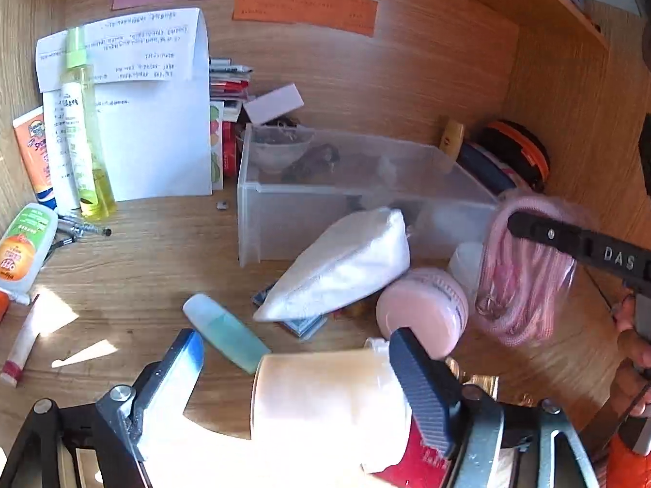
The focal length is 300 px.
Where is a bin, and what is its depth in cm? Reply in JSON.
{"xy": [248, 213], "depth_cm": 21.8}
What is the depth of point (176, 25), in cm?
17.9
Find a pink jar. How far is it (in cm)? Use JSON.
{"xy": [423, 310], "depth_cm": 16.4}
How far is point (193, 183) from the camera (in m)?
0.326
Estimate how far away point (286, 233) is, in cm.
23.7
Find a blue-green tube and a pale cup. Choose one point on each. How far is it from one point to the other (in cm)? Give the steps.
Blue-green tube: pixel (229, 332), depth ≈ 18.5 cm
Pale cup: pixel (326, 402), depth ≈ 11.0 cm
Gap across the image ≈ 5.6 cm
Depth gap = 18.5 - 11.0 = 7.5 cm
Distance = √(gap across the image² + depth gap²) = √(5.6² + 7.5²) = 9.4 cm
